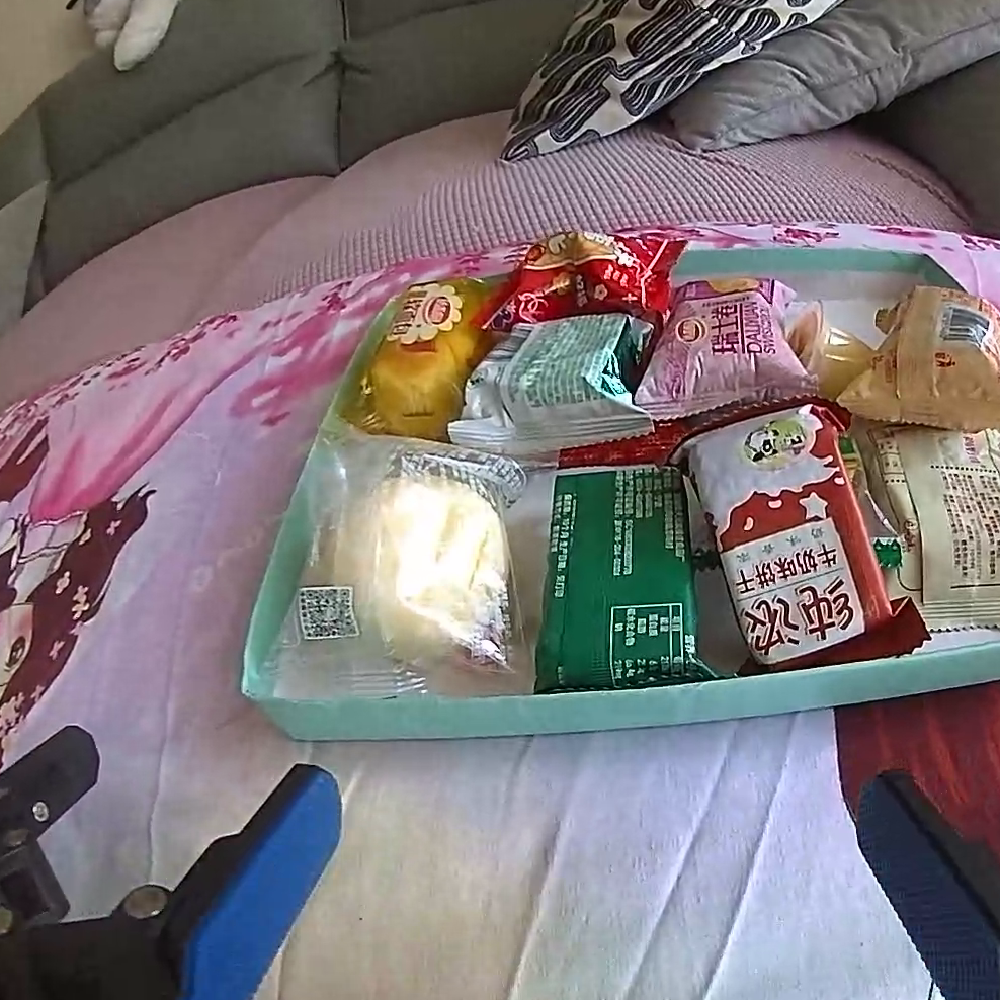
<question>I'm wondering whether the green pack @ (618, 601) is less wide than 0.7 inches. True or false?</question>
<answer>False.</answer>
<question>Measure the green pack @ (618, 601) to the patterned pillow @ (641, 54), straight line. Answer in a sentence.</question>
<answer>The actual distance between the green pack @ (618, 601) and the patterned pillow @ (641, 54) is close to 19.3 inches.</answer>
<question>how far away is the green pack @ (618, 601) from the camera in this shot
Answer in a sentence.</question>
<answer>As far as I can tell, the green pack @ (618, 601) is 6.4 inches from the camera.</answer>
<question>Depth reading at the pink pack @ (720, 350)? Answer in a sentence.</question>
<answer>Relative to the camera, the pink pack @ (720, 350) sits at a depth of 8.1 inches.</answer>
